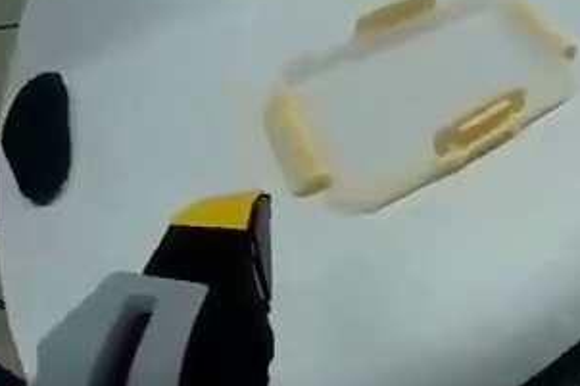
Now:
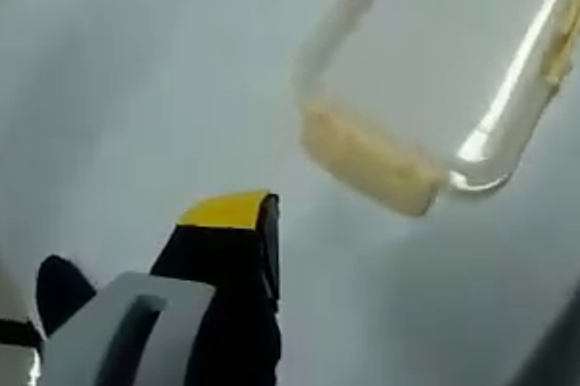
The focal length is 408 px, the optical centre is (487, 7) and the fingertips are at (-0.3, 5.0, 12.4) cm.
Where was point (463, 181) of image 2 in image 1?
[343, 194]
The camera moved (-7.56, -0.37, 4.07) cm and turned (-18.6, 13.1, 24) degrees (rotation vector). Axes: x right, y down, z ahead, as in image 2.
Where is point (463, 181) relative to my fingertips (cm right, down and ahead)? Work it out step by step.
Same point in image 1: (343, 194)
Lens distortion: large, but it mostly cancels out here
Corrected for the turn = (343, 194) rotated by (18.6, -13.1, -24) degrees = (317, 121)
Shift in x = 317 − 463 = -146 px
Pixels from centre = 317 − 487 = -170 px
Depth = (focal length × move right − pixels from centre × move ahead) ÷ shift = (408 × (-7.56) − (-170) × 4.07) ÷ (-146) = (-3084.48 − (-691.9)) ÷ (-146) = -2392.58 ÷ (-146) = 16.4 cm
Right of the camera ≈ -1.0 cm
Down from the camera ≈ 7.5 cm
Offset = (right, down, depth) − fingertips = (-1.0, 7.5, 16.4) − (-0.3, 5.0, 12.4) = (-0.7, 2.5, 4.0) cm
Is that point where the fingertips would close? no
